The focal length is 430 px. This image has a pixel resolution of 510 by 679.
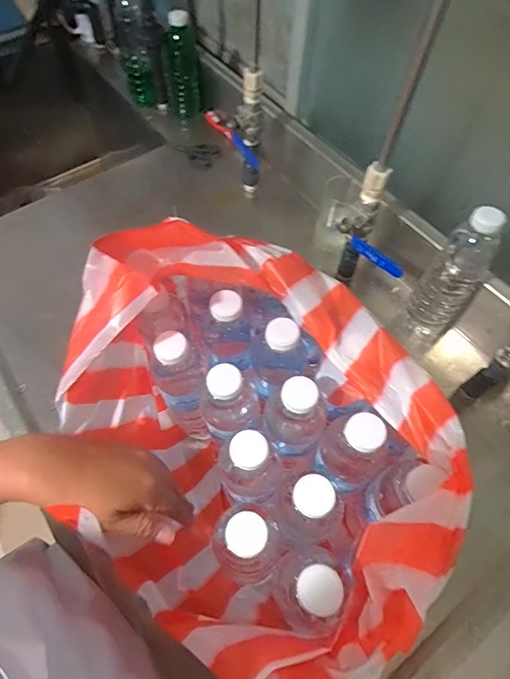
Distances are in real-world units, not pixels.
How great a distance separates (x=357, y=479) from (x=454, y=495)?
0.359 ft

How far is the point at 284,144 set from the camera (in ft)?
2.428

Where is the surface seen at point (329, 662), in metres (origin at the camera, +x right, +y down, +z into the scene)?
(0.050, 0.220, 0.288)

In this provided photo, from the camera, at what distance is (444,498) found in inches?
11.79

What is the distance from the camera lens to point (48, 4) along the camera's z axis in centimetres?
98.2

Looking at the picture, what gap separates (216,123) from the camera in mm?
879

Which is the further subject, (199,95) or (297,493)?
(199,95)

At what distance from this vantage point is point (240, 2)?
2.893ft

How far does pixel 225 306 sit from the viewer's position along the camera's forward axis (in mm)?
411

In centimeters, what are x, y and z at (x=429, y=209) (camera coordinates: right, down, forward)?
(26.7, -19.9, 66.7)

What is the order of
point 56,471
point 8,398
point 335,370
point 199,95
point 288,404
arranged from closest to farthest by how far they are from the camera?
1. point 56,471
2. point 288,404
3. point 335,370
4. point 8,398
5. point 199,95

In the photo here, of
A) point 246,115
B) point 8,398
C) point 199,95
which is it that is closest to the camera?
point 8,398

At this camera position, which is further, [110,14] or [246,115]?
[110,14]

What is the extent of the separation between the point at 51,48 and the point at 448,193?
1040 millimetres

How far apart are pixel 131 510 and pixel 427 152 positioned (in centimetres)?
63.7

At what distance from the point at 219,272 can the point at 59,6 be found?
1.072 metres

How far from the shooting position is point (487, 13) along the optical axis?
20.94 inches

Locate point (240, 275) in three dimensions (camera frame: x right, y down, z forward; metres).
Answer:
(-0.013, -0.058, 0.385)

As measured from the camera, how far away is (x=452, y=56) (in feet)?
1.905

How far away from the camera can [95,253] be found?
33.7 cm

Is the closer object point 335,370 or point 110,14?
point 335,370

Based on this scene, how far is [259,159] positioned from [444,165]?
11.62 inches

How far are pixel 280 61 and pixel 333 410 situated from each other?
0.757m
